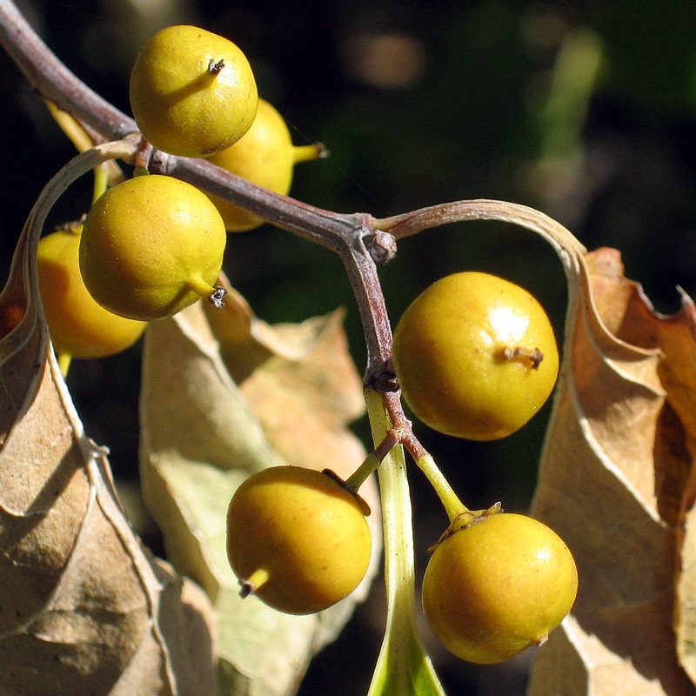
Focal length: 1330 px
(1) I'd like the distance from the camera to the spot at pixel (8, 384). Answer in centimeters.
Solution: 7.2 centimeters
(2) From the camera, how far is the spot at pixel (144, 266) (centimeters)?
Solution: 6.2 centimeters
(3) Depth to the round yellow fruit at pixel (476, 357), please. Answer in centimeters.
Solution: 6.3 centimeters
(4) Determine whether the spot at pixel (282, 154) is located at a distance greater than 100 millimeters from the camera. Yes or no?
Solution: no
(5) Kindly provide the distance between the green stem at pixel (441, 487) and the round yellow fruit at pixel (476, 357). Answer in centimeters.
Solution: 0.7 centimeters
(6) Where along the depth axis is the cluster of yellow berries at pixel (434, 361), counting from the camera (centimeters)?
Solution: 6.3 centimeters
